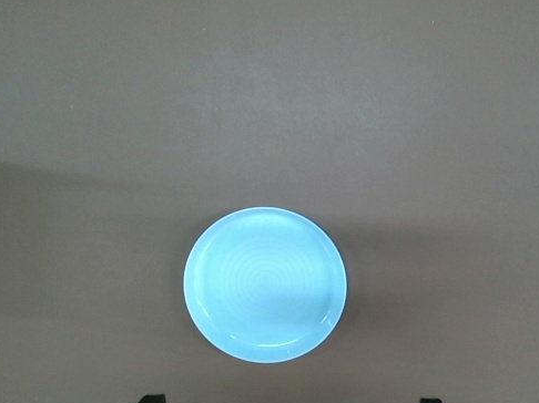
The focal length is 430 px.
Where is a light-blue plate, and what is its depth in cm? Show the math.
Pixel: (264, 272)
Edge pixels: (184, 285), (346, 285)
Size in the image = 346 − 184 = 162 px
True size ≈ 18.7 cm
Distance from the camera = focal length × true size ÷ size in the image = 430 × 18.7 ÷ 162 = 49.6 cm
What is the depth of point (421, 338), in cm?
53.0
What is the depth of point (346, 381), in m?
0.54
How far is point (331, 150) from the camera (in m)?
0.48
